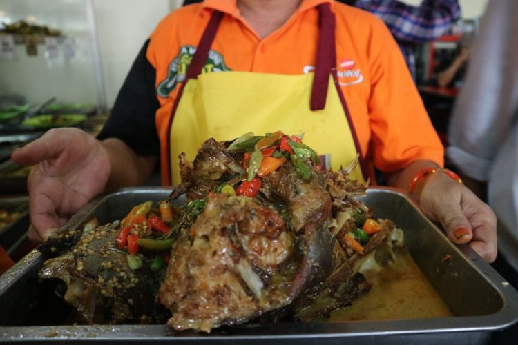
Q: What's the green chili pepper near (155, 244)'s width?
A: Somewhere near 1.3 cm.
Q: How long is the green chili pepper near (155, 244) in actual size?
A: Around 3.9 cm long.
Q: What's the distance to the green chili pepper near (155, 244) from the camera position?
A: It's 66.1 cm away.
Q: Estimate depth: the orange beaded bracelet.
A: The camera is 83.1 cm from the orange beaded bracelet.
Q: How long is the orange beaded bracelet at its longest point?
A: Around 6.6 cm, longest side.
